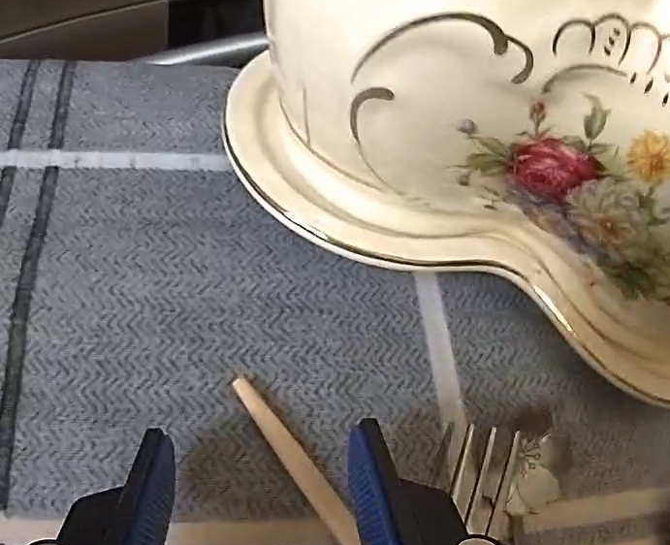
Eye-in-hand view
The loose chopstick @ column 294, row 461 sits 13.5 centimeters from the camera.
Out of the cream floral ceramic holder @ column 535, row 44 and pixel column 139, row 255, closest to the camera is the cream floral ceramic holder @ column 535, row 44.
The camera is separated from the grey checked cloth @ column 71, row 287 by 14.7 centimeters.
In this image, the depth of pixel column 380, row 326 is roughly 16.4 centimeters.
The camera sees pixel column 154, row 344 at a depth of 14.5 centimeters.
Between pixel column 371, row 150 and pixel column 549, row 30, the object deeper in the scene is pixel column 371, row 150.
